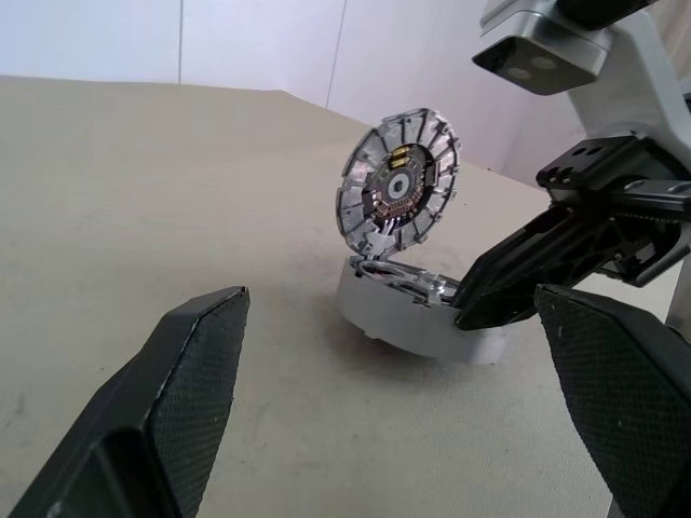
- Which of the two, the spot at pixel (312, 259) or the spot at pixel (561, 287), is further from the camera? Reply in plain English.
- Ranking the spot at pixel (312, 259) and the spot at pixel (561, 287) by depth, the farther comes out as the spot at pixel (312, 259).
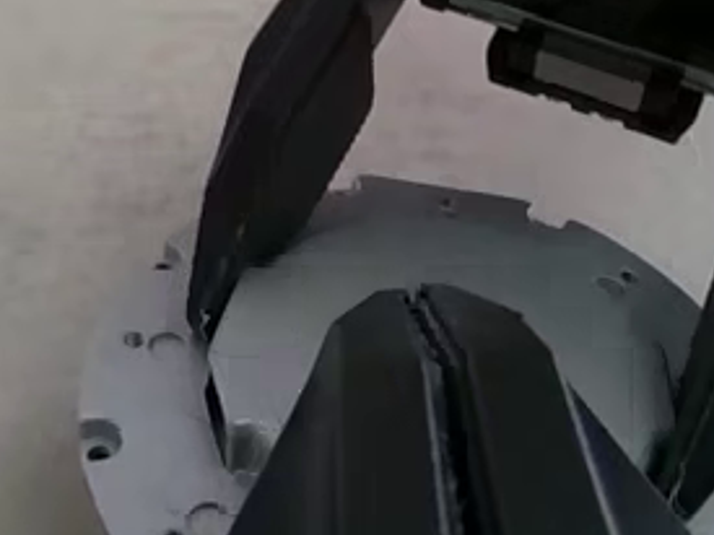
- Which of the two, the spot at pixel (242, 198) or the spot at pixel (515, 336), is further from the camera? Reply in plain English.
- Ranking the spot at pixel (242, 198) and the spot at pixel (515, 336) by depth, the farther comes out as the spot at pixel (242, 198).
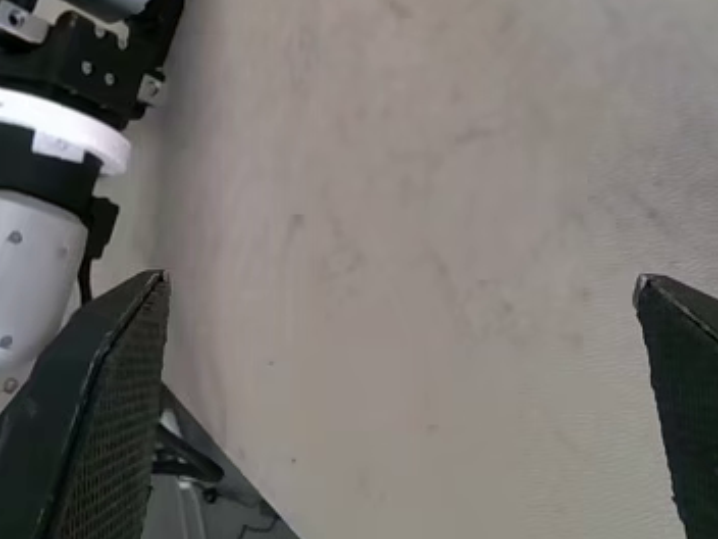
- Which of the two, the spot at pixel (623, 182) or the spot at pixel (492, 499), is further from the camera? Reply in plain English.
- Ranking the spot at pixel (623, 182) and the spot at pixel (492, 499) by depth, the farther comes out as the spot at pixel (492, 499).
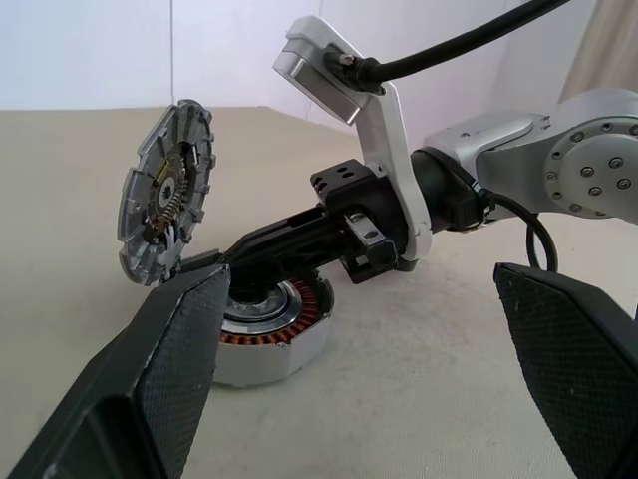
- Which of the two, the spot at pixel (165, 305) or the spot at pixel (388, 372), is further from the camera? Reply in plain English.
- Ranking the spot at pixel (165, 305) and the spot at pixel (388, 372) by depth, the farther comes out as the spot at pixel (388, 372).
